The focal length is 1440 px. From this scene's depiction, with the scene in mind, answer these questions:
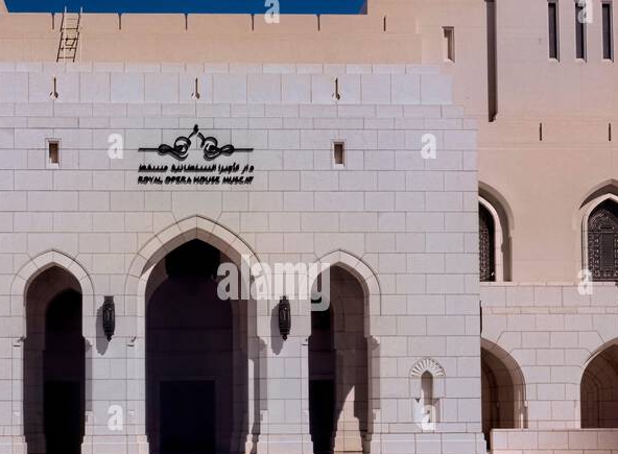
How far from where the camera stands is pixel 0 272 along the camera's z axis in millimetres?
29518

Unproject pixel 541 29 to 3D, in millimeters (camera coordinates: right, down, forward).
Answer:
(6639, -5621, 41823)

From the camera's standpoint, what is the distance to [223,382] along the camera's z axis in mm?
37509

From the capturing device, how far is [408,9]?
41549 mm

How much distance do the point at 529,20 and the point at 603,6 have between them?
222 centimetres

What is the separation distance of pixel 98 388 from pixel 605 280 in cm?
1637

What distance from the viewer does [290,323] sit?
1168 inches

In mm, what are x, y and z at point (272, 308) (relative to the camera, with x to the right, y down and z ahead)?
(-748, 1690, 29775)

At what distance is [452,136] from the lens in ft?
101

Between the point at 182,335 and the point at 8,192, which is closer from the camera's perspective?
the point at 8,192

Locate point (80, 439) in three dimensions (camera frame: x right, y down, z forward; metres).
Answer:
(-5.85, 5.45, 36.44)

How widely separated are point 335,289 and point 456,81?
9.97 metres

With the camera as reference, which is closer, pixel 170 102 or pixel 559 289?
pixel 170 102

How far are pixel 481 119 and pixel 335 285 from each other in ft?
31.0

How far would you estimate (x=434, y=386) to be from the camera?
30082mm

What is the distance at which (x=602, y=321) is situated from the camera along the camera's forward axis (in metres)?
36.5

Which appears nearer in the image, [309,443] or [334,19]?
[309,443]

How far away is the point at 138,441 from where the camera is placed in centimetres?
2904

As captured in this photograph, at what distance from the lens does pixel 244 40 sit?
131 feet

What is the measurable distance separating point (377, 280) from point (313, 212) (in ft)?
6.43

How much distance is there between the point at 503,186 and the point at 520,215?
927mm
